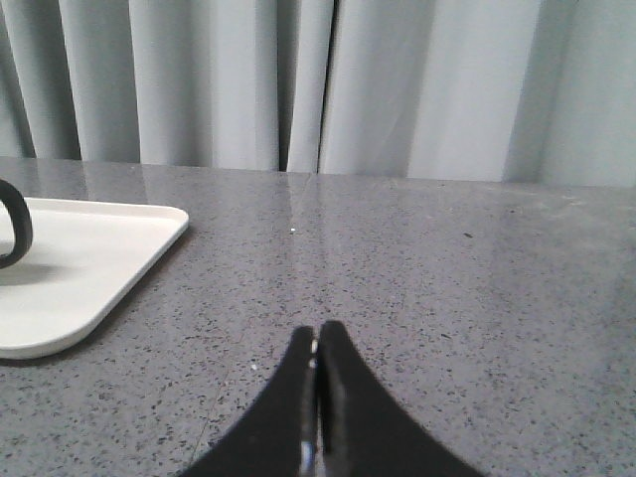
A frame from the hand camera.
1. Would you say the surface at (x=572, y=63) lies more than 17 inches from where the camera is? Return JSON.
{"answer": true}
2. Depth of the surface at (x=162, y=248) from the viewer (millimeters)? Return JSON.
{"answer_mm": 381}
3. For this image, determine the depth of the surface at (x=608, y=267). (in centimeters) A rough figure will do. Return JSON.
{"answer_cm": 40}
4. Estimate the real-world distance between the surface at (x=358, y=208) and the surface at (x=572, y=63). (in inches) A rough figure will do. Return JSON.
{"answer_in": 14}
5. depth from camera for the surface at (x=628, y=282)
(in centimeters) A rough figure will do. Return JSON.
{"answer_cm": 38}
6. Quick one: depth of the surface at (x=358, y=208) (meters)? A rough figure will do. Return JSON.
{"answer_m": 0.52}
